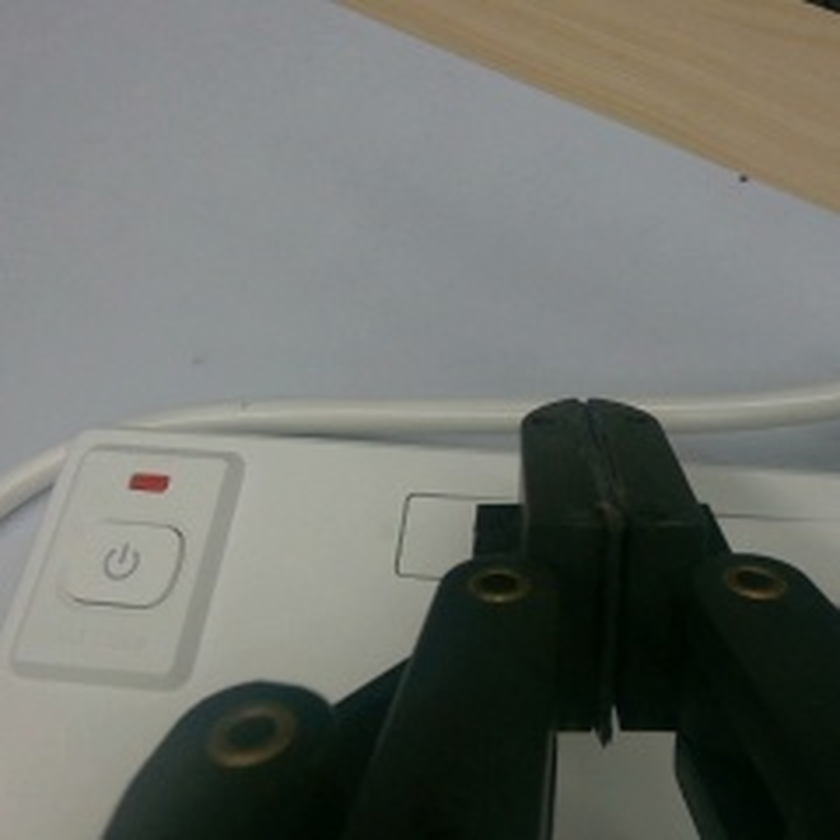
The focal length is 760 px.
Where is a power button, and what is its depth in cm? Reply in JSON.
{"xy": [124, 551], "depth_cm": 12.1}
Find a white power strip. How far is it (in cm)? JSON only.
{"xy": [243, 554], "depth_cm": 12.2}
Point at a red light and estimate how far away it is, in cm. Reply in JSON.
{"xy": [148, 481], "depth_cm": 12.7}
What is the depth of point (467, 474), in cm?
12.6
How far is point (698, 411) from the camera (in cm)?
13.7
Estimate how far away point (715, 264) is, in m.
0.174
